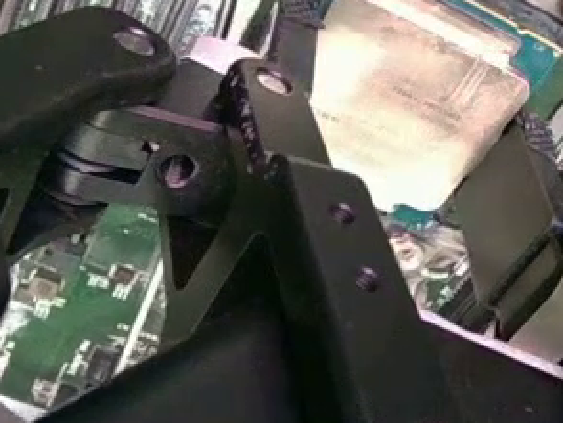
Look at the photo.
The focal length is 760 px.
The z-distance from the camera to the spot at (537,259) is 124 mm.
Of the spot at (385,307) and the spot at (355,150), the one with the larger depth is the spot at (355,150).
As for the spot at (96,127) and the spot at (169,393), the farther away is the spot at (96,127).
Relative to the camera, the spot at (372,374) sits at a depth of 68 mm.
